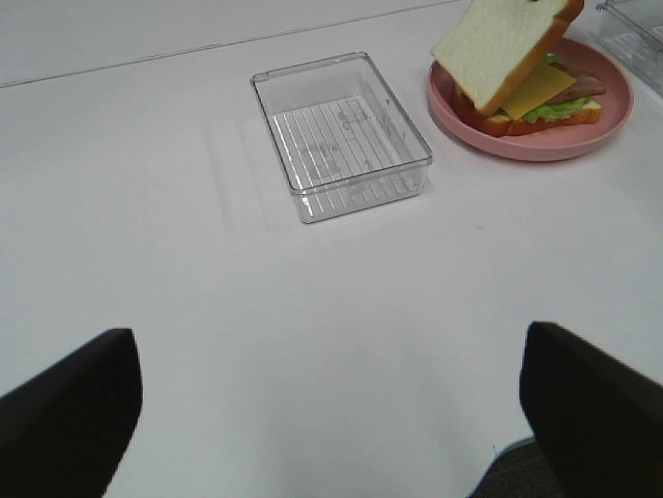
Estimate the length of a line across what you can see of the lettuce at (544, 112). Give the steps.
True size: about 6.5 cm
Edges: (522, 117), (584, 105)
Size in pixels = sqrt((584 - 522)^2 + (117 - 105)^2) = 63 px
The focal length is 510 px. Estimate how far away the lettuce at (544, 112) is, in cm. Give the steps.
Distance = focal length * true size / size in pixels = 510 * 6.5 / 63 = 52.6 cm
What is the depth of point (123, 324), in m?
0.413
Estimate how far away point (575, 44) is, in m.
0.590
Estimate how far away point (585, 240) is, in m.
0.449
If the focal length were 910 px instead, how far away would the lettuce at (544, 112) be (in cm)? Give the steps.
Distance = focal length * true size / size in pixels = 910 * 6.5 / 63 = 93.9 cm
